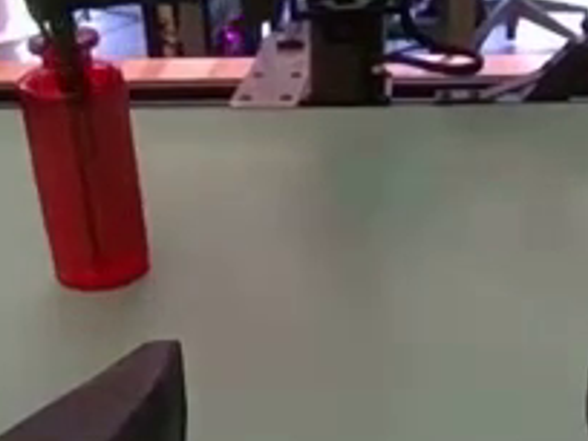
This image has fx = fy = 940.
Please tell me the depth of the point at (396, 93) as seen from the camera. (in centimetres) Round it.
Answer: I'd estimate 70 cm.
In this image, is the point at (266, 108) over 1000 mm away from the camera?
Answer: nope
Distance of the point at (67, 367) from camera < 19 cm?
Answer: nope
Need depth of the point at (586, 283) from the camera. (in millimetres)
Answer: Somewhere near 468 mm.
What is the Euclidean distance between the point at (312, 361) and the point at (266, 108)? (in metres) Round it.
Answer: That's roughly 0.31 m.
